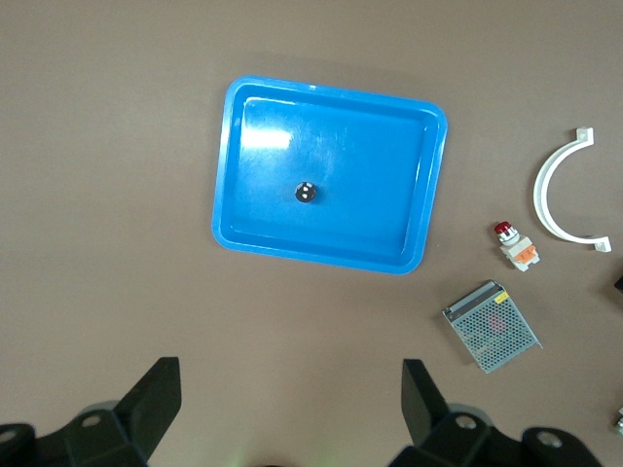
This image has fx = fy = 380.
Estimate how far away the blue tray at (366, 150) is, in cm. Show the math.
Actual size: about 33.2 cm
Edge pixels: (219, 159), (434, 191)
Size in pixels = sqrt((434 - 219)^2 + (191 - 159)^2) = 217 px
Distance = focal length * actual size / size in pixels = 380 * 33.2 / 217 = 58.1 cm
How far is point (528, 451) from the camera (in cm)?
9.5
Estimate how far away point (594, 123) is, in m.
0.582
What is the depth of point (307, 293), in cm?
63.4
